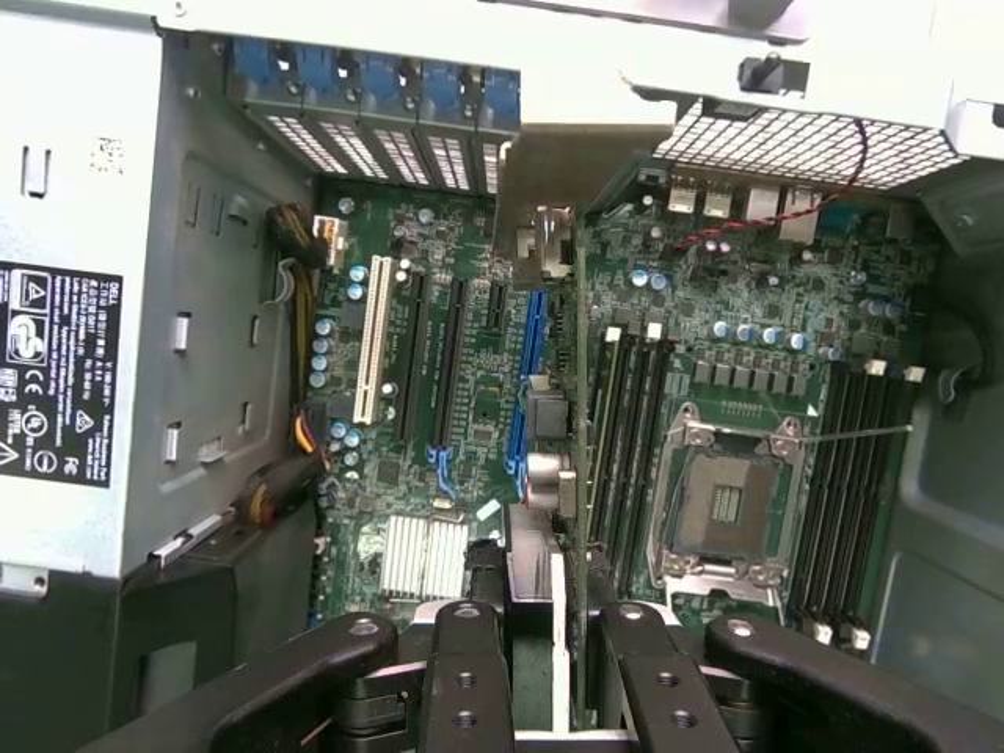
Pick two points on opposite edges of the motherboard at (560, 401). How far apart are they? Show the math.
Real size: about 31.4 cm
Opposite edges: (312, 394), (907, 411)
Size in pixels = sqrt((907 - 312)^2 + (411 - 394)^2) = 595 px
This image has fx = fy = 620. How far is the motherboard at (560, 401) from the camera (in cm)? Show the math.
Distance = focal length * real size / size in pixels = 620 * 31.4 / 595 = 32.7 cm
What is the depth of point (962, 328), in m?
0.298
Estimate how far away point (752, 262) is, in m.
0.319
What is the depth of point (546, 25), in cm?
16.9
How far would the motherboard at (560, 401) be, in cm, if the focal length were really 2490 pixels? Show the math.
Distance = focal length * real size / size in pixels = 2490 * 31.4 / 595 = 131.4 cm
